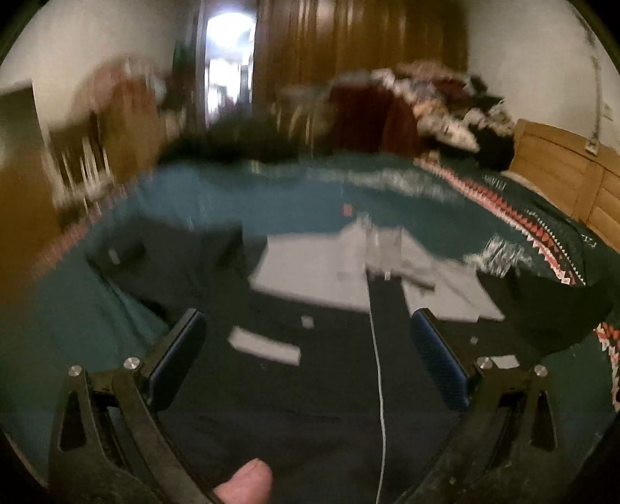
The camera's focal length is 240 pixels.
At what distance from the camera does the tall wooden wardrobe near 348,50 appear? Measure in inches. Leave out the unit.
55.3

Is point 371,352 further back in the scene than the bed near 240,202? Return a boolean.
false

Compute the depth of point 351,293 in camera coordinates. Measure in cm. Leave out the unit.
34.2

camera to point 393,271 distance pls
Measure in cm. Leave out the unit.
39.3

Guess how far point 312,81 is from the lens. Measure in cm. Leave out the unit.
157.0

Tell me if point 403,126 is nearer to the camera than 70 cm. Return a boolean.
false

